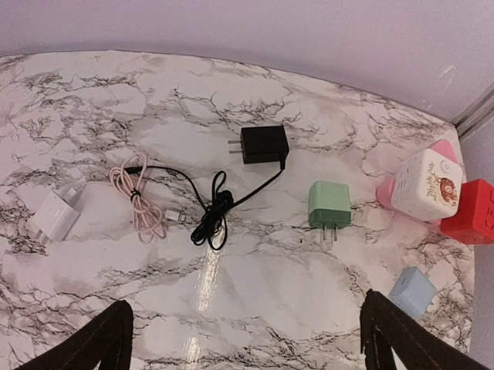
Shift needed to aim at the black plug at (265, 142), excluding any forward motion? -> 26 mm to the right, 2 mm up
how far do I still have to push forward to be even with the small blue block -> around 91 mm
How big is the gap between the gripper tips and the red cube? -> around 261 mm
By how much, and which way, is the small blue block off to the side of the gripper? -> 183 mm to the right
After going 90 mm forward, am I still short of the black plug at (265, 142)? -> yes
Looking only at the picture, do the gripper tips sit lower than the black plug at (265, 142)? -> yes
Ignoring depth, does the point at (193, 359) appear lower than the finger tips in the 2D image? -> yes
